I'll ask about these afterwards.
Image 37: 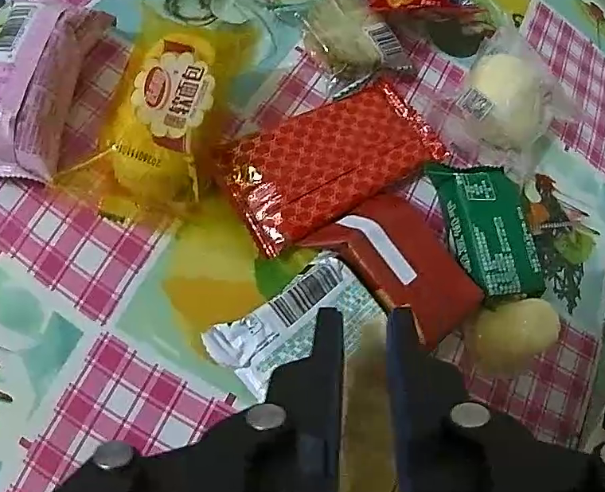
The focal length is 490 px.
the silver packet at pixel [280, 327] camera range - 190 millimetres
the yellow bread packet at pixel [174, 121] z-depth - 191 millimetres
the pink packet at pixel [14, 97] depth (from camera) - 180 millimetres
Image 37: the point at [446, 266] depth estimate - 221 millimetres
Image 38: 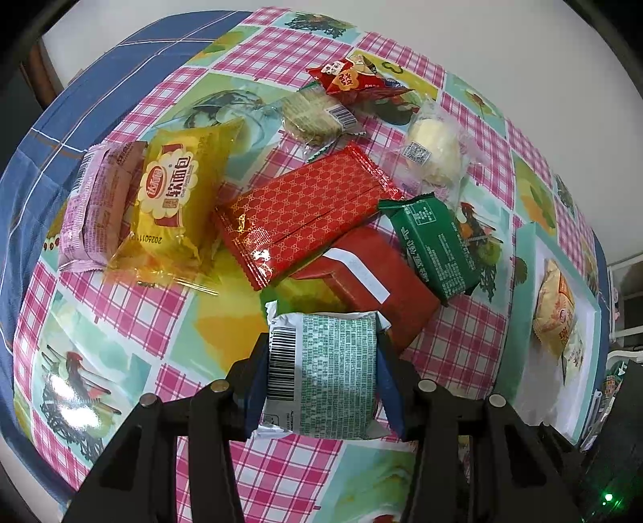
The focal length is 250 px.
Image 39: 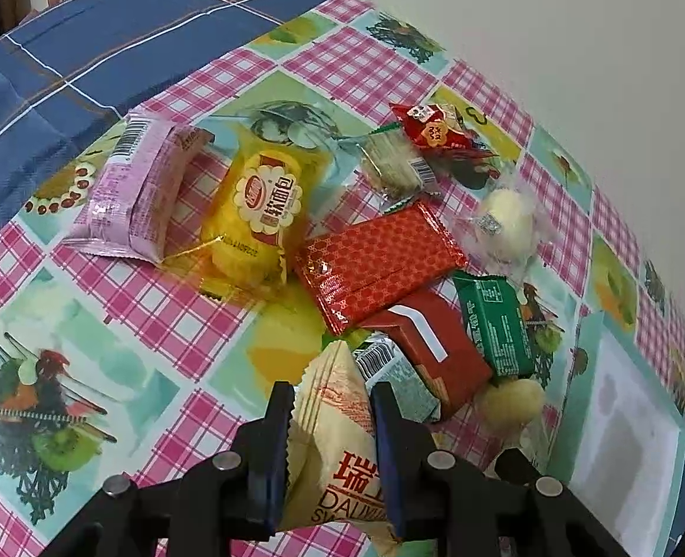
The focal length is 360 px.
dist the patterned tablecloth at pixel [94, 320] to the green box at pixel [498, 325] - 245 millimetres
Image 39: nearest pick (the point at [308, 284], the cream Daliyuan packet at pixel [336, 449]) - the cream Daliyuan packet at pixel [336, 449]
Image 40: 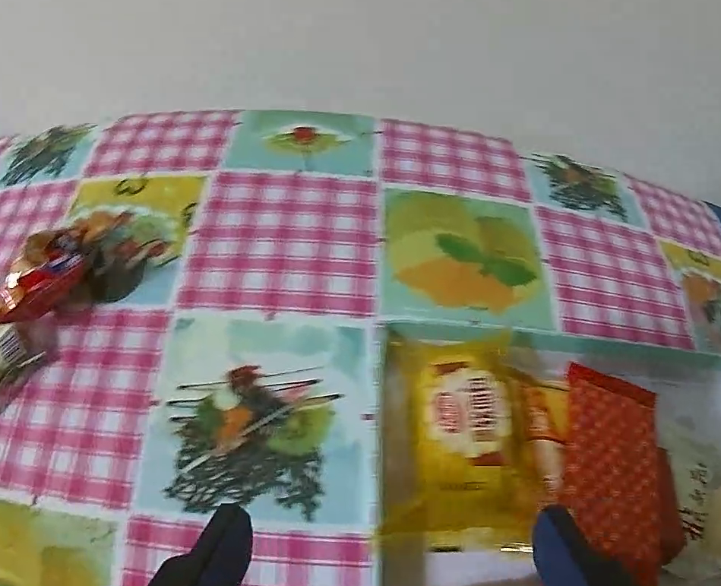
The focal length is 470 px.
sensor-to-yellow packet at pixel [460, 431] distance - 172 millimetres
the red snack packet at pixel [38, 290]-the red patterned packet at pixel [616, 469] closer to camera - the red patterned packet
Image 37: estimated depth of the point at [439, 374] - 94 millimetres
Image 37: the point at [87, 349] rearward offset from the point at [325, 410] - 104 millimetres
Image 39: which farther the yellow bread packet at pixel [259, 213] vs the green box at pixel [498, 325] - the green box
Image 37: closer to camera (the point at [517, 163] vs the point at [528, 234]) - the point at [528, 234]
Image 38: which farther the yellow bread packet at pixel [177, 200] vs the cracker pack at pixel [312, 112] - the cracker pack
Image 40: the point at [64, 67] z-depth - 344 millimetres
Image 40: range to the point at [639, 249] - 343 millimetres
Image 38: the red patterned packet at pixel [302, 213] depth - 147 millimetres
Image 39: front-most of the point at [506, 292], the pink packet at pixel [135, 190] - the pink packet at pixel [135, 190]
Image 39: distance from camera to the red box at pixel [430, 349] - 198 millimetres
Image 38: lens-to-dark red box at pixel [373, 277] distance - 134 millimetres
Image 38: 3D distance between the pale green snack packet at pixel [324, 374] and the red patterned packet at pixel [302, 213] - 94 millimetres
